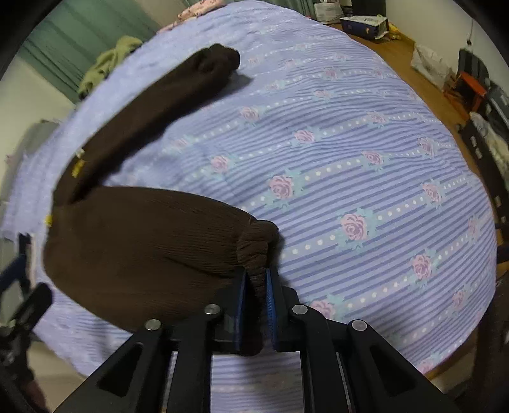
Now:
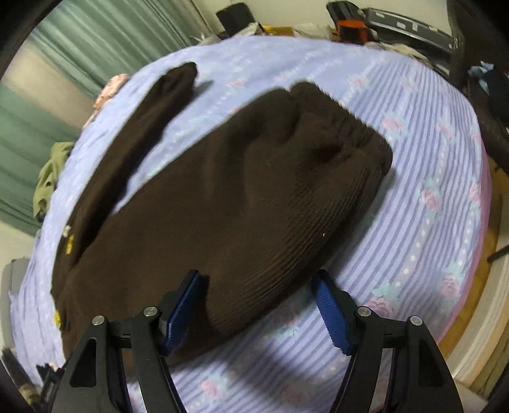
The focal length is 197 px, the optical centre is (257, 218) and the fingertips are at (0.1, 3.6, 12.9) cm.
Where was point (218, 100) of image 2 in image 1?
[223, 125]
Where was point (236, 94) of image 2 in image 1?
[239, 130]
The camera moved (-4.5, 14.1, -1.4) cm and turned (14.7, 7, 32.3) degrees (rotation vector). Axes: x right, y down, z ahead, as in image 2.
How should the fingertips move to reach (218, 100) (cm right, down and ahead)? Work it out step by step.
Match in image 1: (223, 125)
Lens distortion: too large to triangulate
Depth ≈ 21.2 cm
Right of the camera ≈ -5.0 cm
Down from the camera ≈ -14.9 cm
Offset = (right, down, depth) - fingertips = (-5.0, -14.9, 21.2) - (0.1, 3.6, 12.9) = (-5.1, -18.5, 8.3) cm
Is that point where the fingertips would close? no
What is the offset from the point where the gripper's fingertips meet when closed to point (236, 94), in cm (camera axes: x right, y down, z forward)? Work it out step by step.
Match in image 1: (239, 130)
Lens distortion: too large to triangulate
Depth ≈ 20.4 cm
Right of the camera ≈ -2.6 cm
Down from the camera ≈ -15.0 cm
Offset = (right, down, depth) - fingertips = (-2.6, -15.0, 20.4) - (0.1, 3.6, 12.9) = (-2.7, -18.6, 7.5) cm
Is that point where the fingertips would close? no
